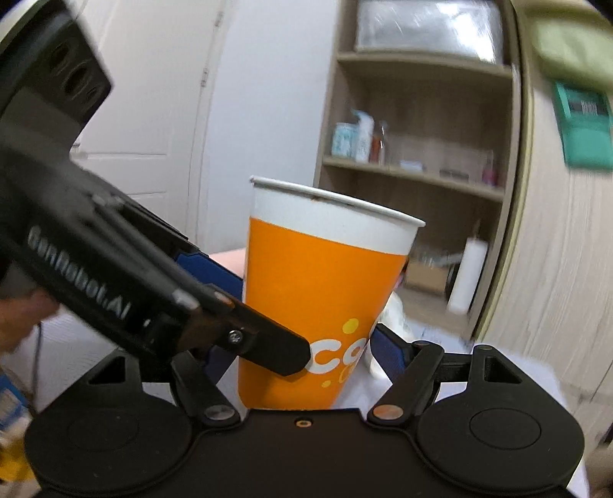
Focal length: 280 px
The photo places the cup seen at [322, 299] at a depth of 4 in.
Between the spot at [115, 119] and the spot at [499, 111], the more distant from the lens is the spot at [115, 119].
The segment joining the cup seen at [322, 299] and the spot at [115, 119] has a length of 50 in.
Going straight from the spot at [544, 210] to the spot at [217, 139] covers 56 in.
From the camera's viewpoint, the farther of the spot at [217, 139] and the spot at [272, 349] is the spot at [217, 139].
